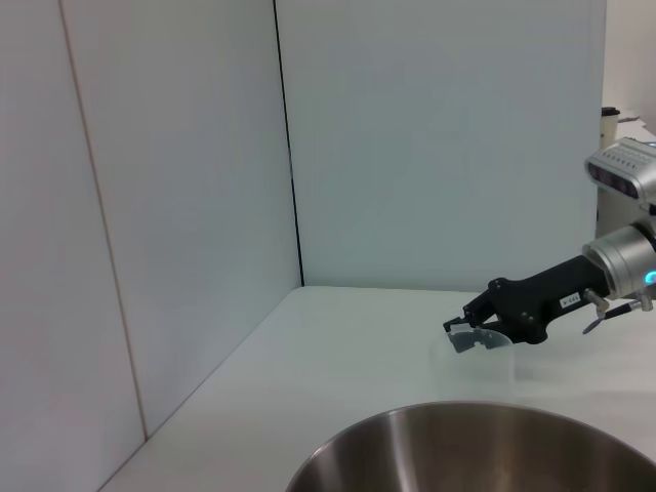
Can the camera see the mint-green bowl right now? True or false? false
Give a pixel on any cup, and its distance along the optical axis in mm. (482, 354), 666 mm
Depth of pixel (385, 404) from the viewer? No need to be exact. It's about 595 mm away.
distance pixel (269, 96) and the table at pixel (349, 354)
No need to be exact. I'd say 332 mm.
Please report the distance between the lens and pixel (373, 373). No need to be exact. 653 mm.
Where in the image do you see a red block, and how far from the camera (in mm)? I can't see the red block here.
